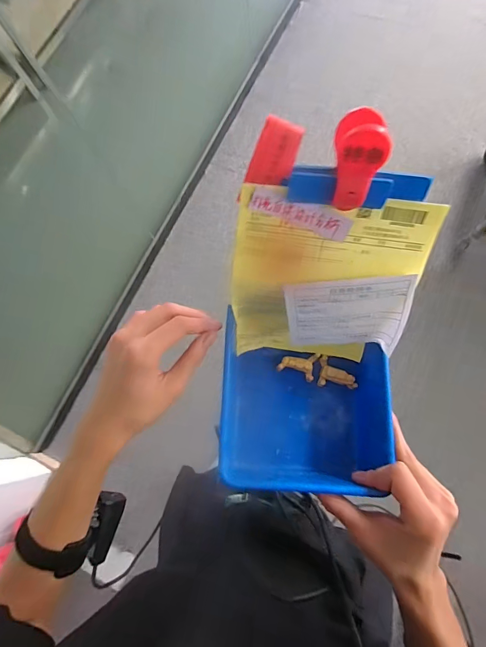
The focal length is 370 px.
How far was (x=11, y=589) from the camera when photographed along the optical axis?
1.142 ft

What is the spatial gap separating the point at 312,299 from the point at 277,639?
1.307ft

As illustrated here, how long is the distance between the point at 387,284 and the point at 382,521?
202mm

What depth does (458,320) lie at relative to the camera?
1.58 metres

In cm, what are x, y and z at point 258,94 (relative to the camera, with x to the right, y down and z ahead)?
(8.0, -116.3, 188.4)

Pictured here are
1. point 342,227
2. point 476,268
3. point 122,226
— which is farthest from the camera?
point 122,226

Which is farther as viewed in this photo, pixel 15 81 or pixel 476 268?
pixel 15 81

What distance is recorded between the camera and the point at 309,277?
298 millimetres

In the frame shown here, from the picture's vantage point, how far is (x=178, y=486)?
645mm

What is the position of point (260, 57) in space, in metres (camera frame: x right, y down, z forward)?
(0.085, -1.318, 1.841)

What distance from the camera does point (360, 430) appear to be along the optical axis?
1.258ft

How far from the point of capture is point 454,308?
1.58 meters

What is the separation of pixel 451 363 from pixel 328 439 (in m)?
1.43

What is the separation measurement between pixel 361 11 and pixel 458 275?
5.198ft

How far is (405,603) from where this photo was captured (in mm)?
326

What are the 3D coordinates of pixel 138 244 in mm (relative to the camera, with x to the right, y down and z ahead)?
(-492, -371, 1743)

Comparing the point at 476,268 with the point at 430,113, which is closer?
the point at 476,268

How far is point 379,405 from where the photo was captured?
351mm

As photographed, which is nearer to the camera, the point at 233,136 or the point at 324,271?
the point at 324,271

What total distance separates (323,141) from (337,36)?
2.372 ft

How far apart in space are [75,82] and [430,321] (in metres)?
2.24

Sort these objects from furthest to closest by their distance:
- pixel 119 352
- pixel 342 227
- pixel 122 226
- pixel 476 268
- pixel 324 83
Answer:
1. pixel 324 83
2. pixel 122 226
3. pixel 476 268
4. pixel 119 352
5. pixel 342 227

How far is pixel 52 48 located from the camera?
6.431ft
